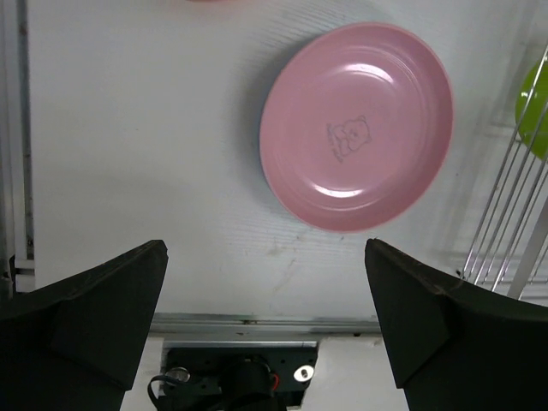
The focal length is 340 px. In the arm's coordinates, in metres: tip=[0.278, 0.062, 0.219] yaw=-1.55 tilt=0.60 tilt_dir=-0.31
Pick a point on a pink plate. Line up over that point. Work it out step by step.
Pink plate: at (356, 123)
Going straight down, the gripper lands at: (226, 162)
Offset right in the image ≈ 0.133 m
Offset up in the image ≈ 0.036 m
Image right, in the arm's axes = (cos(yaw), sin(yaw)) = (cos(-1.55), sin(-1.55)) = (0.021, -1.000)
Image up, in the arm's axes = (-sin(yaw), cos(yaw)) = (1.000, 0.021)
Move = offset right · image right + offset up · image up = 0.133 · (0.021, -1.000) + 0.036 · (1.000, 0.021) = (0.039, -0.132) m
Target = tip + move = (0.278, 0.062) + (0.039, -0.132) = (0.317, -0.070) m
Length of the move = √(0.039² + (-0.132)²) = 0.138 m
Lined up before moving (within 0.02 m)? 0.138 ≥ 0.02, so no
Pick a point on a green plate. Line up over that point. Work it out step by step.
Green plate: at (533, 111)
Going straight down, the gripper lands at: (226, 162)
Offset right in the image ≈ 0.325 m
Offset up in the image ≈ 0.046 m
Image right, in the arm's axes = (cos(yaw), sin(yaw)) = (cos(-1.55), sin(-1.55)) = (0.021, -1.000)
Image up, in the arm's axes = (-sin(yaw), cos(yaw)) = (1.000, 0.021)
Move = offset right · image right + offset up · image up = 0.325 · (0.021, -1.000) + 0.046 · (1.000, 0.021) = (0.053, -0.324) m
Target = tip + move = (0.278, 0.062) + (0.053, -0.324) = (0.331, -0.262) m
Length of the move = √(0.053² + (-0.324)²) = 0.328 m
Lined up before moving (within 0.02 m)? 0.328 ≥ 0.02, so no
